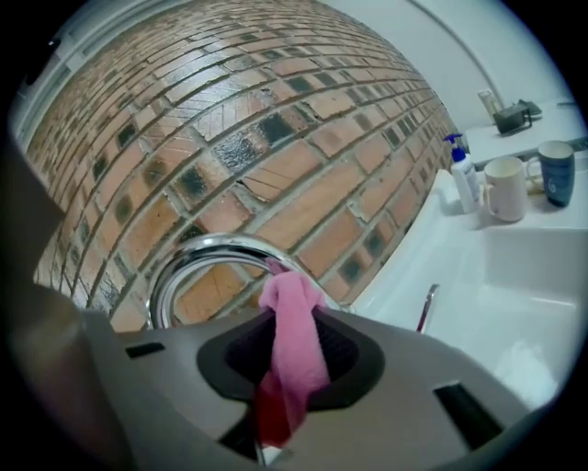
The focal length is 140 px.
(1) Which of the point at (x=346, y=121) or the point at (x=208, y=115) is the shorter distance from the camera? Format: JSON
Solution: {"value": "point at (x=208, y=115)"}
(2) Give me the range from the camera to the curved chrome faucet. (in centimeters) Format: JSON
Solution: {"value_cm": 8.2}
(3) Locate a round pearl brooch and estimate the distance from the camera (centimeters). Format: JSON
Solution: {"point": null, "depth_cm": null}
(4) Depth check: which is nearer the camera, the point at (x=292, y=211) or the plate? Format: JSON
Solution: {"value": null}
